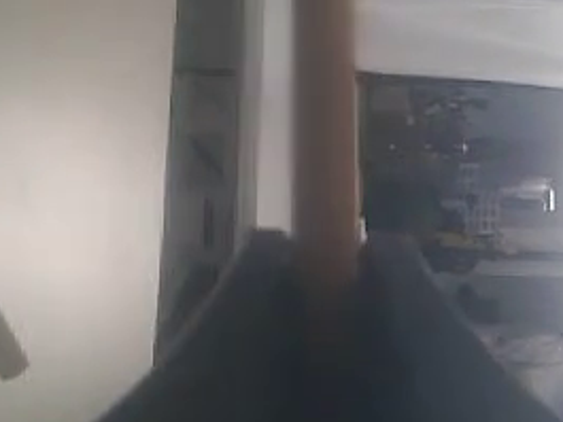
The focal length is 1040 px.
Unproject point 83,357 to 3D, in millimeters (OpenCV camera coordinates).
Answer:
(-124, 90, 693)

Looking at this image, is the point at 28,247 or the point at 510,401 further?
the point at 28,247

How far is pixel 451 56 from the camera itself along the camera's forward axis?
2.23 meters

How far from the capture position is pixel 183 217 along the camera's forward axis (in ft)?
4.47

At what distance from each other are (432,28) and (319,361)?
198.1 centimetres

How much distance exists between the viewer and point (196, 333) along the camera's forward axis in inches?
3.66

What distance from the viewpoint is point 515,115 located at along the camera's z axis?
324.4 cm

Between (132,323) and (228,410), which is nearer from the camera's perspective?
(228,410)

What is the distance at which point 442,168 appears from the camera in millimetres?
3312

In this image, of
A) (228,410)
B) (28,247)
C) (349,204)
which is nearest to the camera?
(228,410)

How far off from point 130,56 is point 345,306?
0.70 meters

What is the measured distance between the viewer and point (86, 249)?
2.277ft

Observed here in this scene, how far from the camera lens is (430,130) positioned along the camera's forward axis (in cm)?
331.5

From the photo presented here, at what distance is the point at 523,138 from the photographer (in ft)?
10.63

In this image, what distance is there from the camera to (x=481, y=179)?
3281 millimetres

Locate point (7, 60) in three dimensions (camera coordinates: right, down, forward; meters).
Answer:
(-0.147, -0.081, 0.564)

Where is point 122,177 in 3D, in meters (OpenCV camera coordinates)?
(-0.115, -0.025, 0.771)

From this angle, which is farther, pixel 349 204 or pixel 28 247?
pixel 28 247

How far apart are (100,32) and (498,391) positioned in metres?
0.66

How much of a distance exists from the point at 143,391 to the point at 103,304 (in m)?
0.66

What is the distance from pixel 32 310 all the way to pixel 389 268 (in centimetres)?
52.5

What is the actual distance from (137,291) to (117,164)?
107 millimetres

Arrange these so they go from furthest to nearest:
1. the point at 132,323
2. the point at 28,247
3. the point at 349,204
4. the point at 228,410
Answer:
the point at 132,323, the point at 28,247, the point at 349,204, the point at 228,410
